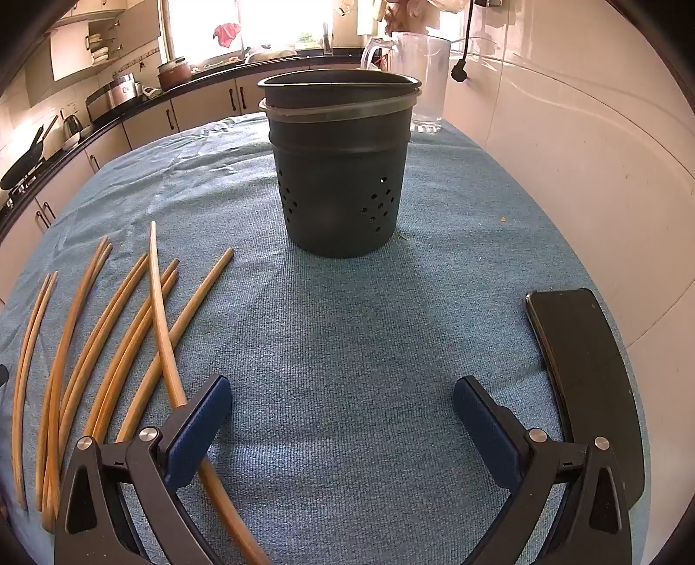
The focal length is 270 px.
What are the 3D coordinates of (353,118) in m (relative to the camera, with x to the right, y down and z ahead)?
(0.004, -0.072, 0.087)

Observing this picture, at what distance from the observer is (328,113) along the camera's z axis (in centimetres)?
8.5

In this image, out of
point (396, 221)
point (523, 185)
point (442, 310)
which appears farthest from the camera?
point (523, 185)

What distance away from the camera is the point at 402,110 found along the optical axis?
0.302 feet

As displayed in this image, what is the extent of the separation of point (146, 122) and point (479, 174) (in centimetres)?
160.3

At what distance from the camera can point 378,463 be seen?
9.1 cm

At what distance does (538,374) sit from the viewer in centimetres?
10.9

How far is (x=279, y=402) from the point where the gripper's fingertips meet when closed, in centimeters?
3.7

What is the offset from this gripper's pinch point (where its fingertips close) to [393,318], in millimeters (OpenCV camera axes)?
(24, -27, 3)

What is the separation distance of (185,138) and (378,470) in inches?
19.80

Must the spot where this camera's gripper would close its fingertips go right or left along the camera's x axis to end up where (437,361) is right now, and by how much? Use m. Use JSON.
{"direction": "right", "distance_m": 0.043}

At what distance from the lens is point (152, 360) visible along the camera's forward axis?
4.34 inches

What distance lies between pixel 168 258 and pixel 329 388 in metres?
0.146

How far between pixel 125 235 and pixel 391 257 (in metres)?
0.231

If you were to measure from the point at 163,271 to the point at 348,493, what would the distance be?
171 mm

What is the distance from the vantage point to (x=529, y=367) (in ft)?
0.368

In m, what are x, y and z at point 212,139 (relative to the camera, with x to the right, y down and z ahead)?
(-0.190, -0.234, 0.303)

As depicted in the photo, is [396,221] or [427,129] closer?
[396,221]

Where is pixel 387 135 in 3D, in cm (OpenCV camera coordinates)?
(2.0, -7.2, 10.0)

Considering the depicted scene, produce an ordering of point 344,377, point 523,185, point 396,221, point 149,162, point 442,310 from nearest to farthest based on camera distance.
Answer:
point 344,377
point 442,310
point 396,221
point 149,162
point 523,185

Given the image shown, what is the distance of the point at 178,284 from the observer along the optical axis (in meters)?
0.146

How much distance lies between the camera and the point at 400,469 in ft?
0.294

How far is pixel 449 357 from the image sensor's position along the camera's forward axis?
0.390 ft

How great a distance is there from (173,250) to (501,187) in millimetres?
303

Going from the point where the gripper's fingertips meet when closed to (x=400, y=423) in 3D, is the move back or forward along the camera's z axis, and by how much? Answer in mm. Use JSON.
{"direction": "back", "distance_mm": 28}

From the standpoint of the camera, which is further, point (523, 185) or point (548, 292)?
point (523, 185)

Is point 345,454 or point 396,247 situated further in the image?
point 396,247
